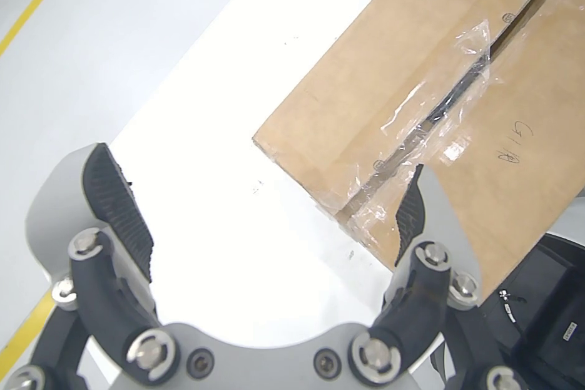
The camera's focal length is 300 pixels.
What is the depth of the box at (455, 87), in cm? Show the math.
Real size ≈ 24.5 cm
Edges: (365, 8), (576, 194)
Apparent size = sqrt((576 - 365)^2 + (194 - 8)^2) = 281 px
Depth = focal length * real size / apparent size = 300 * 24.5 / 281 = 26.2 cm
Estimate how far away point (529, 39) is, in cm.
24.7
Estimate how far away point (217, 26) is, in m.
0.55
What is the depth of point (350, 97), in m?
0.29
